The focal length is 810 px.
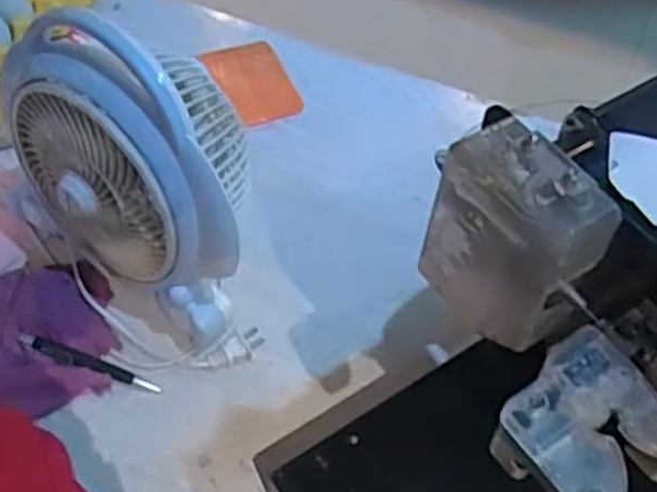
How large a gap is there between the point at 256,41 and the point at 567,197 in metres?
0.71

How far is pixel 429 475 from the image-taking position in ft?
1.92

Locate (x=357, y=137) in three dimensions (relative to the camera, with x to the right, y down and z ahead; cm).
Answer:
(3.1, -11.7, 86.4)

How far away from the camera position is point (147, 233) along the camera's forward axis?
65.2 cm

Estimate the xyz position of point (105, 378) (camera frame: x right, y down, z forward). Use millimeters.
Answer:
(-187, 112, 689)

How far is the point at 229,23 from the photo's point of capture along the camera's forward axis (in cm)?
99.8

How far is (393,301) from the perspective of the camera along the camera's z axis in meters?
0.75

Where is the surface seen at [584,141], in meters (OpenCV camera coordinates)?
(0.129, -0.053, 0.401)

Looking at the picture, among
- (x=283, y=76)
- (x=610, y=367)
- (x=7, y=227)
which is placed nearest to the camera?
(x=610, y=367)

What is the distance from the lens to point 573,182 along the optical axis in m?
0.33

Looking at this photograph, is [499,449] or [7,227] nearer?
[499,449]

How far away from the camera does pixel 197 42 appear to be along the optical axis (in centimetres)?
99.2

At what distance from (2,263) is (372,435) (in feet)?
1.28

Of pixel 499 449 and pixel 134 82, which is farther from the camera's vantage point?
pixel 134 82

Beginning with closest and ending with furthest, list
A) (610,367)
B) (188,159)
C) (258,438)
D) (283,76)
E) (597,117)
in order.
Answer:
(610,367) < (597,117) < (188,159) < (258,438) < (283,76)

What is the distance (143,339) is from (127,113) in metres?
0.21

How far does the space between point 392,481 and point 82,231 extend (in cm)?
32.7

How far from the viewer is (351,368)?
0.71m

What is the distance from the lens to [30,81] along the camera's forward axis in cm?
62.8

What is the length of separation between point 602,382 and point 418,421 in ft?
0.99

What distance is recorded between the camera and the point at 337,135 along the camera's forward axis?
87.0cm

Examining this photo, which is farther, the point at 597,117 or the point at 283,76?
the point at 283,76

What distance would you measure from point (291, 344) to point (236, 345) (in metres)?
0.05
